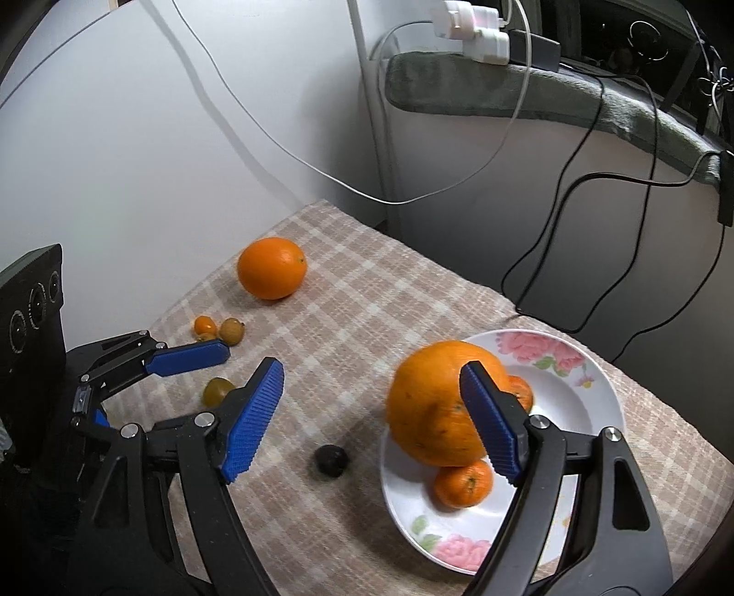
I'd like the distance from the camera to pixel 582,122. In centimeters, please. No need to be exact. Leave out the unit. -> 18
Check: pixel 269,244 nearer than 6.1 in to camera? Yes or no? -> No.
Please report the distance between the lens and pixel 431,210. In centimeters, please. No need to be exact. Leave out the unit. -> 45
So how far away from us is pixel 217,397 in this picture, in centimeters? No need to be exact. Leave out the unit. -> 20
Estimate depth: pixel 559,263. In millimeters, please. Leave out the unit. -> 310
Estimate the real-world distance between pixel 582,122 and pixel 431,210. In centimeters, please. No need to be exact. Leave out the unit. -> 29
